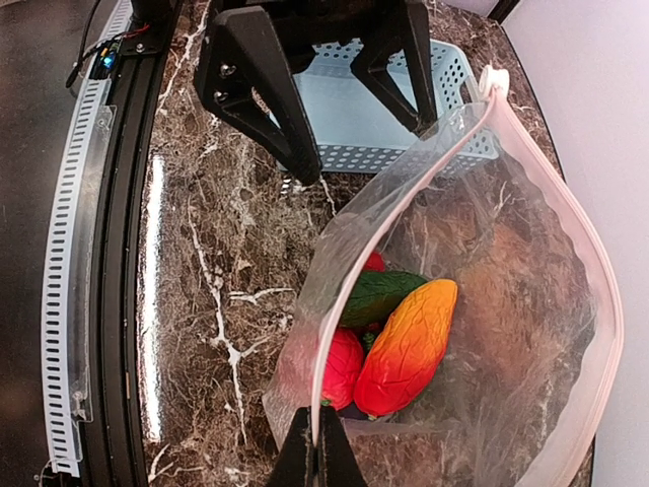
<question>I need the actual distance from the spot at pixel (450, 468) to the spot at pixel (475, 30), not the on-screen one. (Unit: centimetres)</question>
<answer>Approx. 81.3 centimetres.</answer>
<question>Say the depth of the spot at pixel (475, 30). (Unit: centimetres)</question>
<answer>Approx. 60.7 centimetres.</answer>
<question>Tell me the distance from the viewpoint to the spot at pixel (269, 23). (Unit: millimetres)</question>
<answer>Approx. 117 millimetres.</answer>
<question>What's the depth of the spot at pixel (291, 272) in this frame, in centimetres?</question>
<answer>Approx. 39.5 centimetres.</answer>
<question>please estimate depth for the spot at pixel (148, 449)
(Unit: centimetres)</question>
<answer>Approx. 30.9 centimetres.</answer>
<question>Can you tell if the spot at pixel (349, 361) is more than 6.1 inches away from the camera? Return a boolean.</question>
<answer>True</answer>
